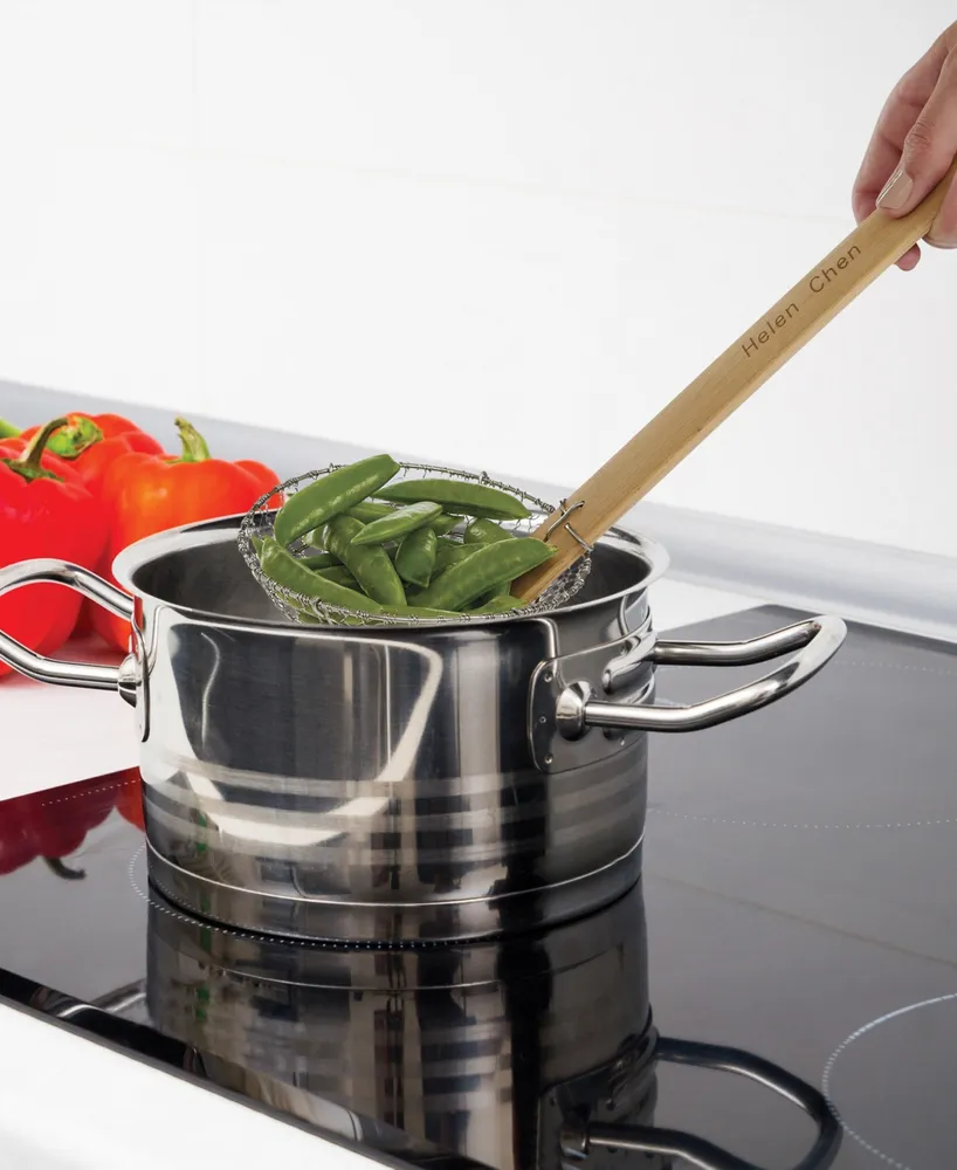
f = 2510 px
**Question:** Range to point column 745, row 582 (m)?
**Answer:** Approximately 1.338m.

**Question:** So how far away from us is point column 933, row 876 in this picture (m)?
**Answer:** I'd estimate 0.903m.

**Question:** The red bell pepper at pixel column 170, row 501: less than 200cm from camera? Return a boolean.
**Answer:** true

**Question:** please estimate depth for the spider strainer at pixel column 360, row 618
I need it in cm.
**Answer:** It's roughly 86.5cm from the lens.

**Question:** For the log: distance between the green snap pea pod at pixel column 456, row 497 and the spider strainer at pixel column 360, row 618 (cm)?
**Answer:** Roughly 8.0cm in a straight line.

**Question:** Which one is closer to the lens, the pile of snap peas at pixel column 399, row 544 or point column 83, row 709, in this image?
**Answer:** Pretty sure it's the pile of snap peas at pixel column 399, row 544.

